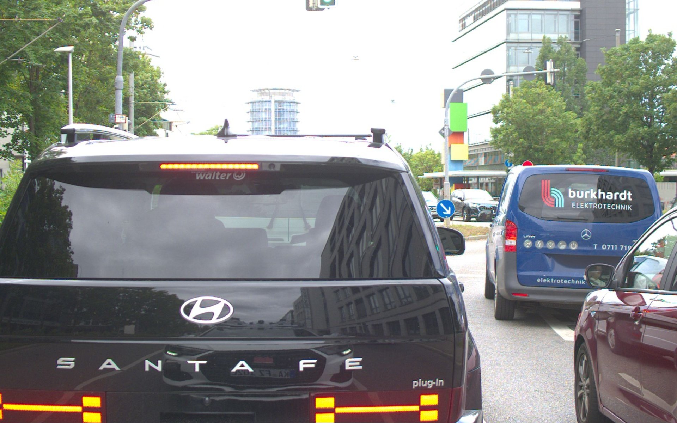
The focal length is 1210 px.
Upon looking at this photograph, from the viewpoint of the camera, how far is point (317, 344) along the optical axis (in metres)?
3.75

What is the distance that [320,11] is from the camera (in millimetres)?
27138

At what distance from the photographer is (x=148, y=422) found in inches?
149

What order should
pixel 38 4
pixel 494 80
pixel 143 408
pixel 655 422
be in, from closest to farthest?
pixel 143 408
pixel 655 422
pixel 38 4
pixel 494 80

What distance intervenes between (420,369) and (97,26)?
43763 millimetres

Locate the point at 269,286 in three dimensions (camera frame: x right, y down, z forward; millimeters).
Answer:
(-205, 244, 3731)

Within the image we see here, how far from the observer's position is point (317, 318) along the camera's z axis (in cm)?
376

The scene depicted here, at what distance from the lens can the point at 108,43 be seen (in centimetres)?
5625

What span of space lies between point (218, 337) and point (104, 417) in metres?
0.50

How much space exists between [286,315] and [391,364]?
38 cm

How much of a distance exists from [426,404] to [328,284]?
50 cm

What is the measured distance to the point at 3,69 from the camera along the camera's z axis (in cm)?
3967

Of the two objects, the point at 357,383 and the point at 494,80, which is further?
the point at 494,80

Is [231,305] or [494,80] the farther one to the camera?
[494,80]

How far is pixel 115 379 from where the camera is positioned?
371 cm

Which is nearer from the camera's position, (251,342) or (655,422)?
(251,342)

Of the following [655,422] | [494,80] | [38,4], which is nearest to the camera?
[655,422]

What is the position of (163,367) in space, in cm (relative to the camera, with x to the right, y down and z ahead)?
(-53, 49, 369)

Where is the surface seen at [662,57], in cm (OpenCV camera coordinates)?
(1722, -787, 6387)

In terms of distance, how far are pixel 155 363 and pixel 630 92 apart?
63181 millimetres

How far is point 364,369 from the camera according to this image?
3808 millimetres

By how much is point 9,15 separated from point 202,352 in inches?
1647

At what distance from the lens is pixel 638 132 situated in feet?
206
